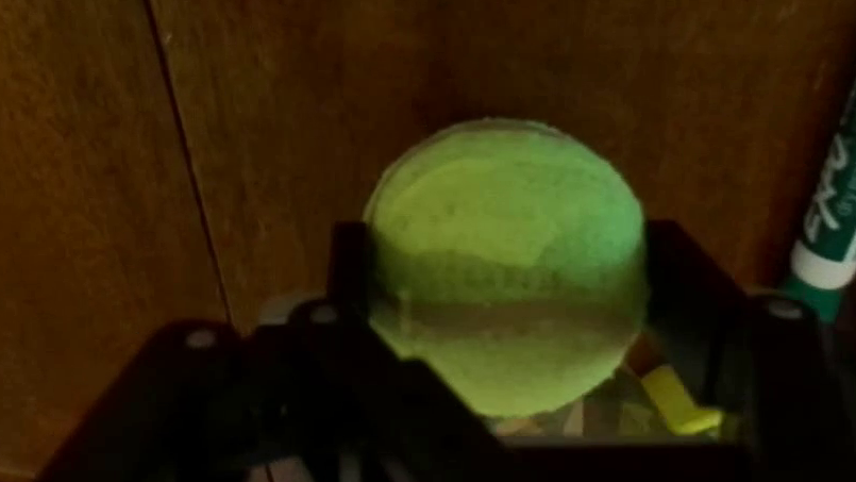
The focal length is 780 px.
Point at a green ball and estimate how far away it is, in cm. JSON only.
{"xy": [504, 215], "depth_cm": 14.5}
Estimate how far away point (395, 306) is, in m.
0.153
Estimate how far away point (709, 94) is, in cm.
20.3
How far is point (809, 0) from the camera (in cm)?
19.0
